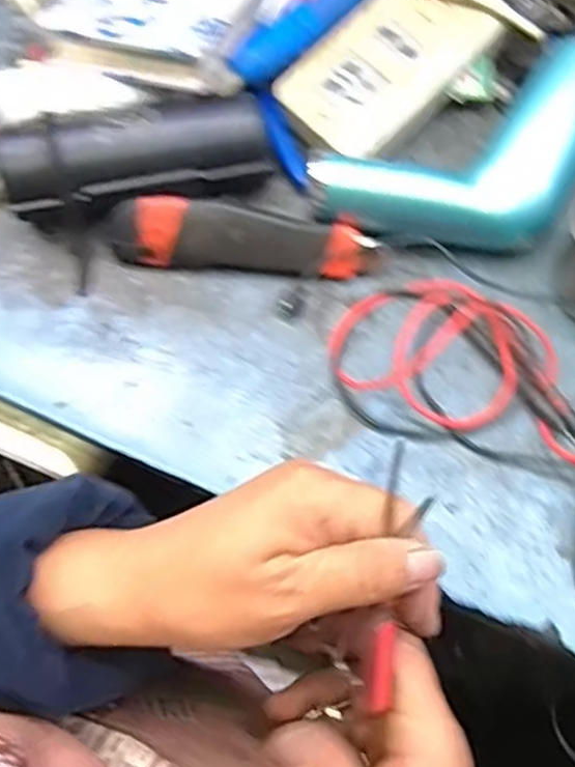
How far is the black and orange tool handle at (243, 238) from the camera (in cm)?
43.6
